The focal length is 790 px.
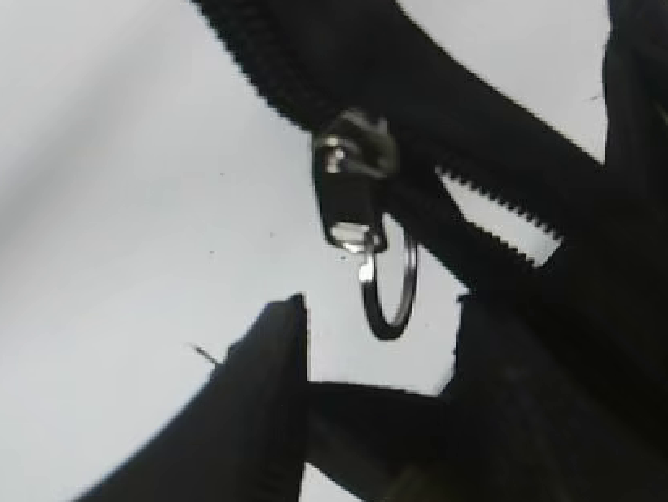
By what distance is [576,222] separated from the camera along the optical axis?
0.109 m

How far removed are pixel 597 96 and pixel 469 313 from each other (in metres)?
0.211

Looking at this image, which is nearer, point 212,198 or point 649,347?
point 649,347

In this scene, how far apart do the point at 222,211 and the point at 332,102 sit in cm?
25.3

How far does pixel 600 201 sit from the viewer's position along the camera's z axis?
0.356 feet

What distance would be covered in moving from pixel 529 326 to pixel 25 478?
30.7cm

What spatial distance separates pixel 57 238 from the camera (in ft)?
1.250

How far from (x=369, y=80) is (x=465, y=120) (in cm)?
1.4

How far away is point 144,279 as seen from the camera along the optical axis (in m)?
0.357

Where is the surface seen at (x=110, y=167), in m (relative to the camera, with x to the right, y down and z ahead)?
(-0.104, -0.039, 0.378)

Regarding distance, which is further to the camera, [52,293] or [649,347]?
[52,293]

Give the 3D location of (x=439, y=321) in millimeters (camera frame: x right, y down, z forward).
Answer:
(40, 27, 301)

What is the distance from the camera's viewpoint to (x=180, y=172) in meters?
0.362

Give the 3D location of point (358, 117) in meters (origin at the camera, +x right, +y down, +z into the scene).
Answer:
(0.003, -0.017, 0.102)

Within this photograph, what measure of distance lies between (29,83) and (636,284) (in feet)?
1.205

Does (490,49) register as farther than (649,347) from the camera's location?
Yes

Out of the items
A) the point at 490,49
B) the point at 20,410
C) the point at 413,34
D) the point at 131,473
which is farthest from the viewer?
the point at 20,410

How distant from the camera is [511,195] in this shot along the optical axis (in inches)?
4.27

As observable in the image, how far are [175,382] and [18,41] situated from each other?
0.668 ft

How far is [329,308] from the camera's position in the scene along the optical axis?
0.320m

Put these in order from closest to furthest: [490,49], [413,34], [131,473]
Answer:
[131,473] < [413,34] < [490,49]

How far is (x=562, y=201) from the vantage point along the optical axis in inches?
4.27

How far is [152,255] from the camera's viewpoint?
35.8 centimetres
